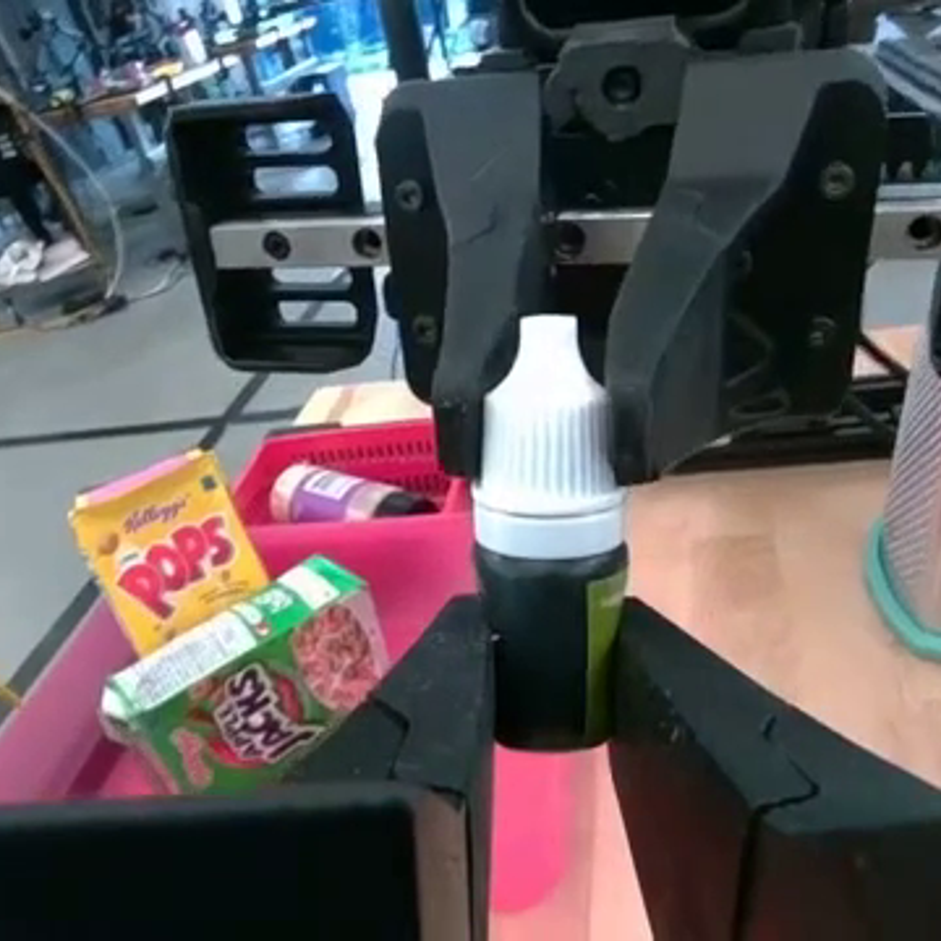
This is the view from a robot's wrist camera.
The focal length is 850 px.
If the end effector travels 510 mm straight along where it's pointed, does it stop short of the green printed cereal carton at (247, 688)?
Nope
Where is the white-capped dropper bottle left-right relative to the gripper fingers, and how far? [millimeters]
Left 2 mm
How far across, left or right, is the green printed cereal carton from the jaws? [millimeters]
Left 112 mm
Where along the depth axis is the white-capped dropper bottle, counting from the camera? [millimeters]
Roughly 90 mm
